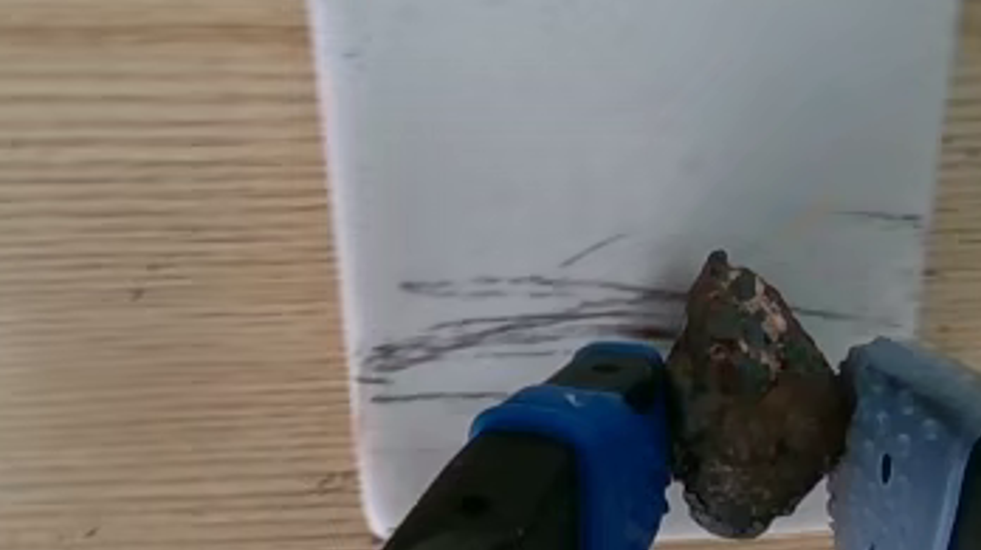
the brown mineral vs the white plate closest: The white plate
the brown mineral span across: 2.0 centimeters
